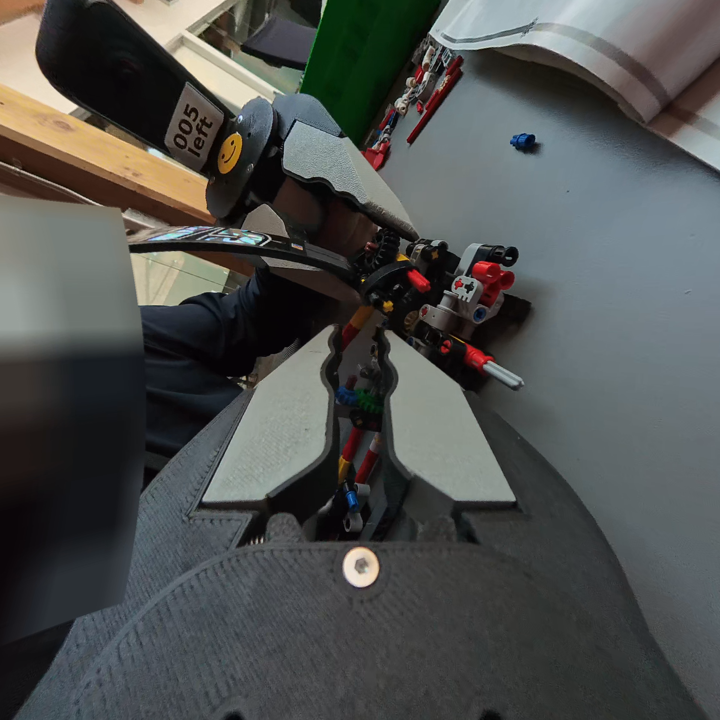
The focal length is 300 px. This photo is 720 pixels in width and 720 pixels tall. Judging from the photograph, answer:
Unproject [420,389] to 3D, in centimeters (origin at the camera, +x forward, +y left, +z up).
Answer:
(9.6, -1.9, -0.9)

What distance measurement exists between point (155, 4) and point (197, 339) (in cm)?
618.7

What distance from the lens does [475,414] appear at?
0.283 ft

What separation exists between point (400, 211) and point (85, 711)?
152mm

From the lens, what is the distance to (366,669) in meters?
0.040

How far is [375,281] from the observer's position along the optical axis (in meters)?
0.122

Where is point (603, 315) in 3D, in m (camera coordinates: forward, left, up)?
(0.096, -0.077, 0.014)

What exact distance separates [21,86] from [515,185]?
421.0 cm

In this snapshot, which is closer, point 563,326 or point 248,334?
point 563,326

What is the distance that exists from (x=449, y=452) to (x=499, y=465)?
0.012 m

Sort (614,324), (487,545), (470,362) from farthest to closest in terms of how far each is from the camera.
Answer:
1. (470,362)
2. (614,324)
3. (487,545)

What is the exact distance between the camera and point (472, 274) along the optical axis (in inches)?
4.70

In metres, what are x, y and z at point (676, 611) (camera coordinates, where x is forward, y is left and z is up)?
(0.066, -0.069, -0.055)

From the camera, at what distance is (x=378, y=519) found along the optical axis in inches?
6.05

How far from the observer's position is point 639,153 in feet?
0.326

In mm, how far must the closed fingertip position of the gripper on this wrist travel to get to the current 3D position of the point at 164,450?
286

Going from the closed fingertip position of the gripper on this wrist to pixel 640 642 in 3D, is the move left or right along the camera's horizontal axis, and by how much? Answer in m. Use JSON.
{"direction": "right", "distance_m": 0.042}

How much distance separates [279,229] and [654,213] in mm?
153

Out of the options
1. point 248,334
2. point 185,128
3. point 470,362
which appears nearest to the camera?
point 470,362

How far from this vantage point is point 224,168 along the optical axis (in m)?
0.194

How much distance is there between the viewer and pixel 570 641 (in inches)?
1.67

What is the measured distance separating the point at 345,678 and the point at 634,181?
147mm

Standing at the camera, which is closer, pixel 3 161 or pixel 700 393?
pixel 700 393

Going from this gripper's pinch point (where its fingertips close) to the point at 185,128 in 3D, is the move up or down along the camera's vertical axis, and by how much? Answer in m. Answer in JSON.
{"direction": "up", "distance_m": 0.122}

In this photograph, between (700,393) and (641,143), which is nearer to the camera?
(700,393)

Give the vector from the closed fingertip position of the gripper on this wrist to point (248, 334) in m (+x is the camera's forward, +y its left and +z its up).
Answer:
(0.268, 0.155, 0.021)

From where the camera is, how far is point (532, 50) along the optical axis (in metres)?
0.132
